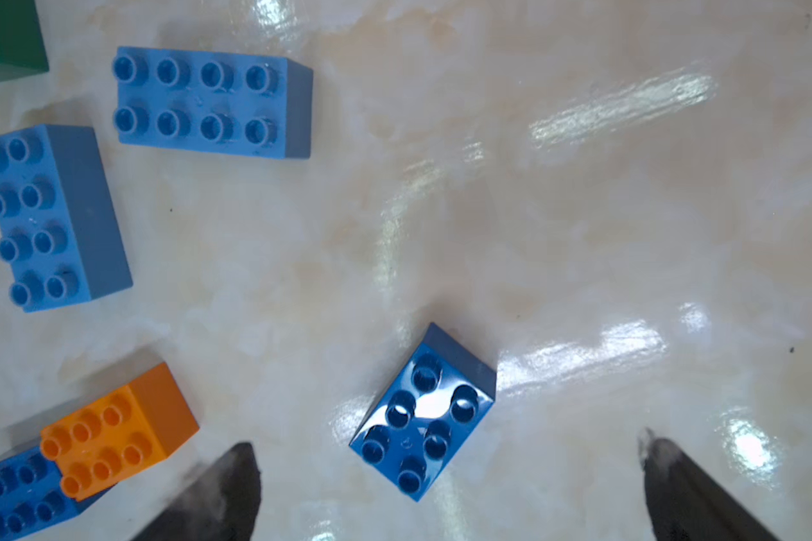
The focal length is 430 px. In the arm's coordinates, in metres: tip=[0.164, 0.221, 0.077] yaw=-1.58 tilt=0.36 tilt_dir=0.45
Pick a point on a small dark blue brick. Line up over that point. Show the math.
Small dark blue brick: at (423, 409)
Spot straight below the gripper: (480, 338)
Offset right in the image ≈ -0.018 m
Offset up in the image ≈ -0.019 m
Image right, in the arm's axes = (cos(yaw), sin(yaw)) = (cos(-1.58), sin(-1.58)) = (-0.009, -1.000)
Image up, in the arm's axes = (-sin(yaw), cos(yaw)) = (1.000, -0.009)
Move = offset right × image right + offset up × image up = -0.018 × (-0.009, -1.000) + (-0.019) × (1.000, -0.009) = (-0.019, 0.018) m
New position = tip + move = (0.164, 0.221) + (-0.019, 0.018) = (0.145, 0.239) m
Length of the move = √((-0.019)² + 0.018²) = 0.026 m
Lined up already (within 0.02 m)? 0.026 ≥ 0.02, so no
